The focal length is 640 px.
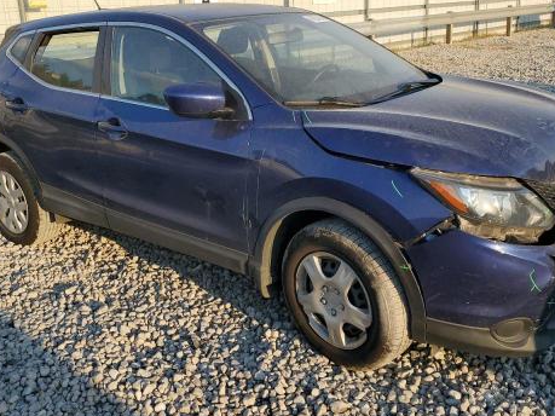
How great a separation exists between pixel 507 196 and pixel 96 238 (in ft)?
11.3

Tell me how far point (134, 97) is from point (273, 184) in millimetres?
1245

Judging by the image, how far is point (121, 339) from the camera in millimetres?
3726

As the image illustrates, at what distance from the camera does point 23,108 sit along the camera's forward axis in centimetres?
462

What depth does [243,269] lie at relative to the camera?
139 inches

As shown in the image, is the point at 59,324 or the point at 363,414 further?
the point at 59,324

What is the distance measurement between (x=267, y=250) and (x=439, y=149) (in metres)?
1.06

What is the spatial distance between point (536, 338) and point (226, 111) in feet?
6.10

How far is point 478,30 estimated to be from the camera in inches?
853

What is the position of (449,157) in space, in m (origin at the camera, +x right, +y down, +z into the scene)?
(0.75, -0.22, 2.80)

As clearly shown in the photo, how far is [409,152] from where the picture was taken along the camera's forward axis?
2.85m

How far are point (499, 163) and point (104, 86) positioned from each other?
2.53 metres

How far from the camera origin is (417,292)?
113 inches

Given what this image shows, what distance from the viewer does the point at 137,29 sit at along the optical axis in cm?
398

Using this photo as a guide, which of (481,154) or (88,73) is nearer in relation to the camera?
(481,154)

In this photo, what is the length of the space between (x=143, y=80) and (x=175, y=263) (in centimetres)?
136

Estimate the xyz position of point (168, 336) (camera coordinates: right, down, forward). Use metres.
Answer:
(-0.62, 0.74, 3.72)

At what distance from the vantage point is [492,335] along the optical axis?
2.81 m

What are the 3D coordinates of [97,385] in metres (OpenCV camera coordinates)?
(-0.91, 0.90, 3.32)

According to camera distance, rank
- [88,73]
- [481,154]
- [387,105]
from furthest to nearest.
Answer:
[88,73]
[387,105]
[481,154]

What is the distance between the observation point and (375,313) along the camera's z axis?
3.00 m

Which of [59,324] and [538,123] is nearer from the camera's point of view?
[538,123]

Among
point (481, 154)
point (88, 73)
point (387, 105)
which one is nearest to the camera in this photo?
point (481, 154)
